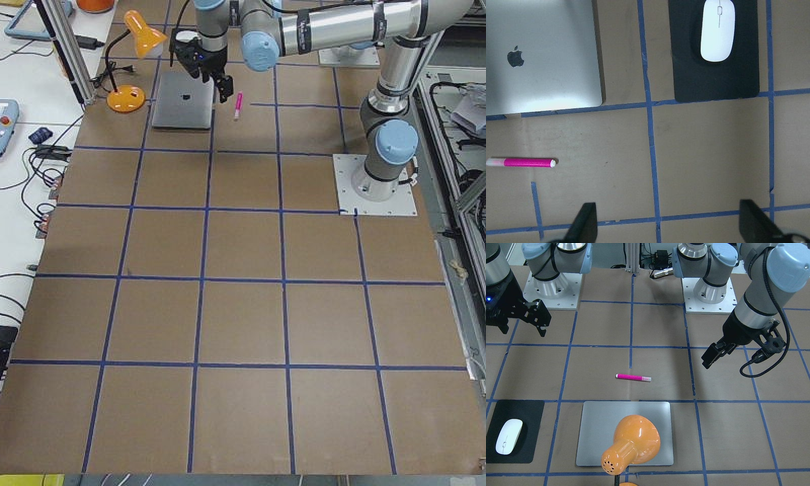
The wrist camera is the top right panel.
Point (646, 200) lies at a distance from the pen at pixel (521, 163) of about 0.259 metres.
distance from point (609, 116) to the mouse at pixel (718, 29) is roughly 0.257 metres
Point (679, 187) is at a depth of 0.482 metres.
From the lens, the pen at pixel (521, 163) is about 0.461 metres away.
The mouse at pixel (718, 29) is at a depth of 0.422 metres.
